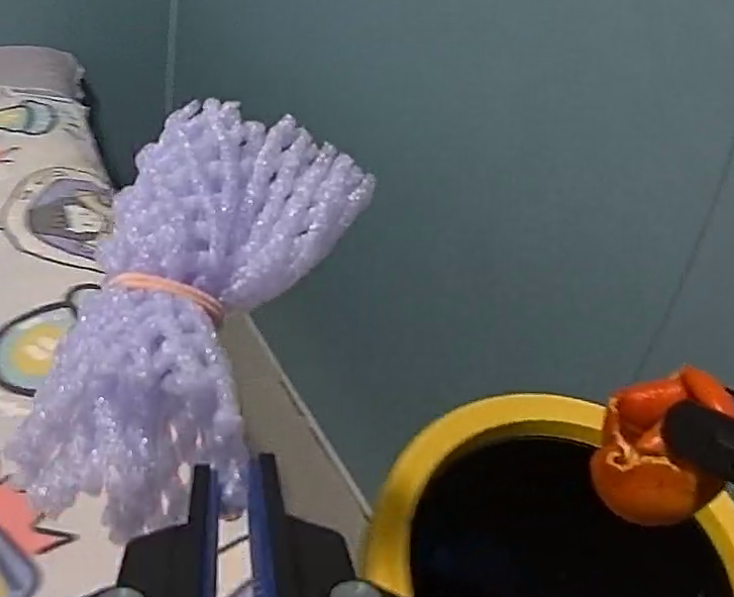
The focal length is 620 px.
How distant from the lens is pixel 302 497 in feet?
3.15

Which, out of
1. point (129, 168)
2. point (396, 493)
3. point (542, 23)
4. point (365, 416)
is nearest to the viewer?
point (396, 493)

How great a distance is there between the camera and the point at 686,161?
0.45 metres

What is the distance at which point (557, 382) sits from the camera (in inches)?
23.65

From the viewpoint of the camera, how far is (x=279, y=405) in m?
1.11

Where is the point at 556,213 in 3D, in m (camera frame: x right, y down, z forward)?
(0.185, -0.081, 0.577)

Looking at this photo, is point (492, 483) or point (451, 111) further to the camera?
point (451, 111)

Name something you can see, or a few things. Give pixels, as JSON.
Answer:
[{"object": "purple foam net", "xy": [185, 310]}]

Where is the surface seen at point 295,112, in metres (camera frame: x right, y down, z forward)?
(-0.112, -0.313, 1.010)

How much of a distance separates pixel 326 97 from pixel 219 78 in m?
0.49

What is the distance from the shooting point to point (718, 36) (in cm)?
39.4

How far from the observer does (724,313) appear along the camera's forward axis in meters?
0.43

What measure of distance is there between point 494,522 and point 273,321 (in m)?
0.84

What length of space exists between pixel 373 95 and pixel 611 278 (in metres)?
0.43

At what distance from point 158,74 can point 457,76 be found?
119.1 cm

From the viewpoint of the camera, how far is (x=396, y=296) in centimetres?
83.4

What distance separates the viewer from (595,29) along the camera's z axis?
49.5 centimetres
